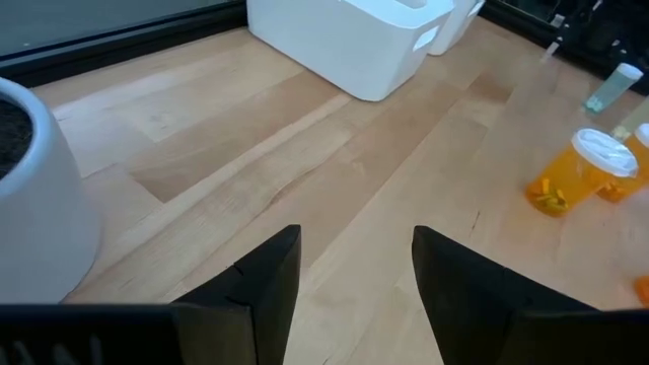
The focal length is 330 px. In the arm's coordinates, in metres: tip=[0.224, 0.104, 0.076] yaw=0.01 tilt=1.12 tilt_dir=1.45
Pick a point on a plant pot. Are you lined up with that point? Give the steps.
Plant pot: pixel (51, 231)
Where the gripper would land if lowered straight down: (304, 332)
Gap right in the image ≈ -0.114 m
Gap up in the image ≈ 0.014 m
Image right, in the arm's axes = (cos(yaw), sin(yaw)) = (cos(0.01), sin(0.01)) = (1.000, 0.010)
Image up, in the arm's axes = (-sin(yaw), cos(yaw)) = (-0.010, 1.000)
Move = gap right × image right + gap up × image up = -0.114 × (1.000, 0.010) + 0.014 × (-0.010, 1.000) = (-0.114, 0.013) m
Target = tip + move = (0.224, 0.104) + (-0.114, 0.013) = (0.110, 0.117) m
Length of the move = √((-0.114)² + 0.013²) = 0.115 m
Lined up (within 0.02 m)? 0.115 ≥ 0.02, so no
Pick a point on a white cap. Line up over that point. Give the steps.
White cap: pixel (600, 148)
Where the gripper would land if lowered straight down: (304, 332)
Gap right in the image ≈ 0.203 m
Gap up in the image ≈ 0.125 m
Image right, in the arm's axes = (cos(yaw), sin(yaw)) = (cos(0.01), sin(0.01)) = (1.000, 0.010)
Image up, in the arm's axes = (-sin(yaw), cos(yaw)) = (-0.010, 1.000)
Move = gap right × image right + gap up × image up = 0.203 × (1.000, 0.010) + 0.125 × (-0.010, 1.000) = (0.202, 0.127) m
Target = tip + move = (0.224, 0.104) + (0.202, 0.127) = (0.426, 0.231) m
Length of the move = √(0.202² + 0.127²) = 0.239 m
Lined up before the move (within 0.02 m)? 0.239 ≥ 0.02, so no
